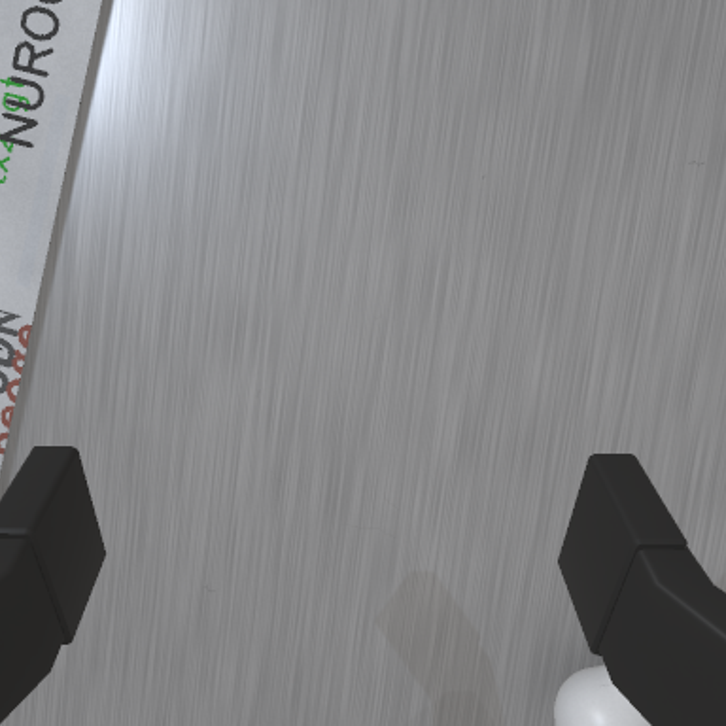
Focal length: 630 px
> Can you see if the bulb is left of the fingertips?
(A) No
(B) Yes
(A) No
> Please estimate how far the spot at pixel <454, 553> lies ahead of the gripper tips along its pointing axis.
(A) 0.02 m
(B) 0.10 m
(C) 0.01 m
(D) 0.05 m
(D) 0.05 m
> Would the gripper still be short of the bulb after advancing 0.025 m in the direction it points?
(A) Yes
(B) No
(B) No
